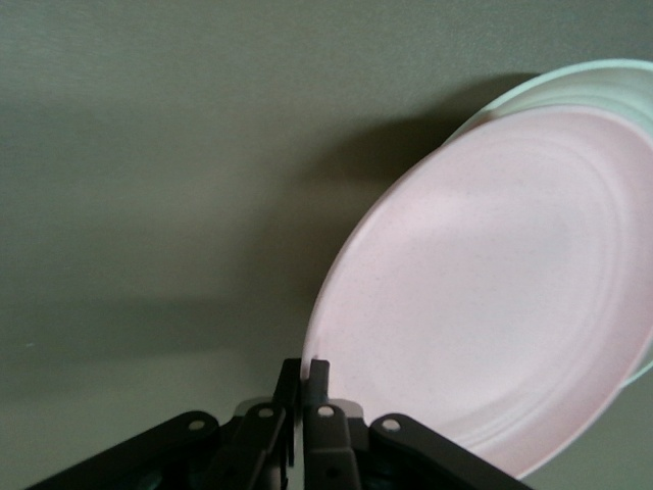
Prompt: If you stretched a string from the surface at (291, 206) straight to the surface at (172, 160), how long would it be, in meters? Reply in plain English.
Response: The vector from the surface at (291, 206) to the surface at (172, 160) has a length of 0.054 m.

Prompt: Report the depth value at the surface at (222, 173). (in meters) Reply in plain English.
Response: In camera coordinates, the surface at (222, 173) has a depth of 0.172 m.

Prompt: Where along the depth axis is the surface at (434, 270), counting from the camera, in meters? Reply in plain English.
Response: Seen from the camera, the surface at (434, 270) lies at a depth of 0.165 m.

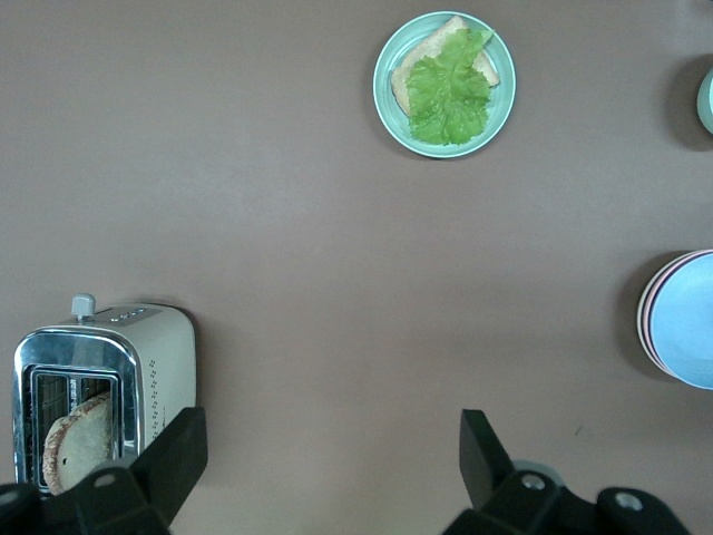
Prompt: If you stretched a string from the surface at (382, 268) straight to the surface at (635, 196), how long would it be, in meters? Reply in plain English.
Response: The vector from the surface at (382, 268) to the surface at (635, 196) has a length of 0.389 m.

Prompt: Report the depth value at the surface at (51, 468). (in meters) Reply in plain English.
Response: In camera coordinates, the surface at (51, 468) has a depth of 0.450 m.

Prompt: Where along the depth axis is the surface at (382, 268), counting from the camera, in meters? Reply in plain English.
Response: Seen from the camera, the surface at (382, 268) lies at a depth of 0.648 m.

